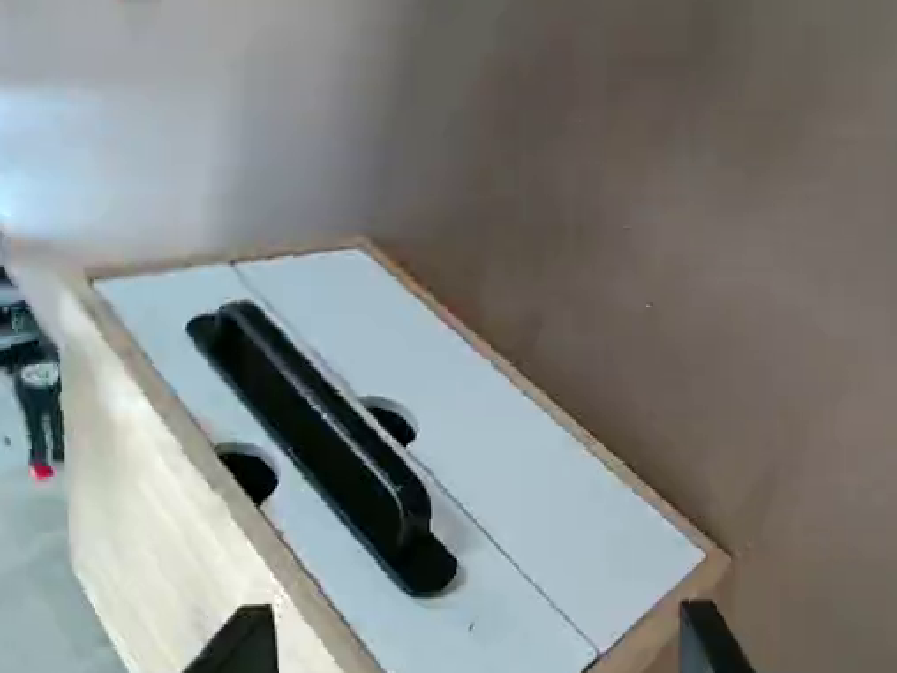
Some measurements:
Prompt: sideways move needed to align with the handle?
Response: Left by 8.5 cm

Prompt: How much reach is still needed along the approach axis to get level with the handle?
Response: 16.1 cm

